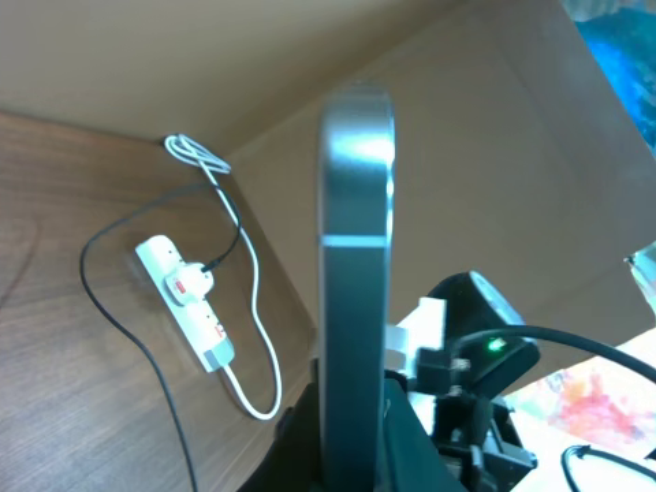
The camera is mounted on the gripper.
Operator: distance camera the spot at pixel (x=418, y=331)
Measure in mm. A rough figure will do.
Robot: 181 millimeters
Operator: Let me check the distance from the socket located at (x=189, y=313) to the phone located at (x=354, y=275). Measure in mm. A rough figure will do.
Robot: 600 millimeters
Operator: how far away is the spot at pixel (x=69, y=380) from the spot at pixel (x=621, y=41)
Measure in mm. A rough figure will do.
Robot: 2577 millimeters
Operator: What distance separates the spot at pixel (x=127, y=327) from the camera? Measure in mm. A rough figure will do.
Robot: 539 millimeters
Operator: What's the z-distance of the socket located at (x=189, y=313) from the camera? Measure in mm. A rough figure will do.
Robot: 616 millimeters
